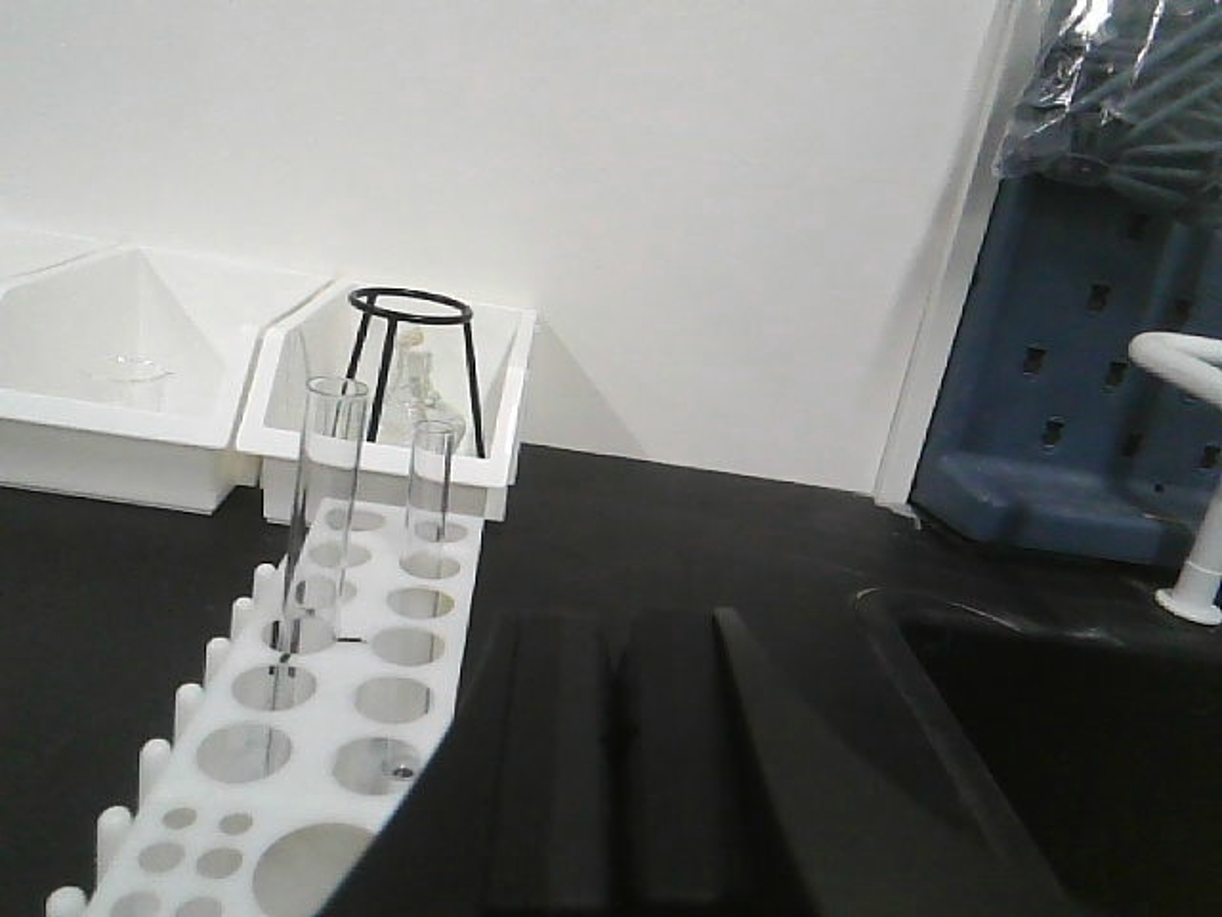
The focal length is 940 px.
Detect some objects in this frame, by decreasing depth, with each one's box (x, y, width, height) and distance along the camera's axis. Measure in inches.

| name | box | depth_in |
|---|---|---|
| blue pegboard drying rack | [913, 178, 309, 387] | 30.2 |
| white plastic tray | [0, 246, 327, 266] | 27.4 |
| white plastic tray | [237, 283, 298, 240] | 24.8 |
| black sink | [857, 590, 365, 327] | 24.8 |
| clear plastic bag | [997, 0, 225, 225] | 24.5 |
| clear glass bottle | [378, 329, 88, 120] | 24.4 |
| clear graduated cylinder | [275, 376, 94, 275] | 11.0 |
| white test tube rack | [46, 502, 437, 415] | 9.4 |

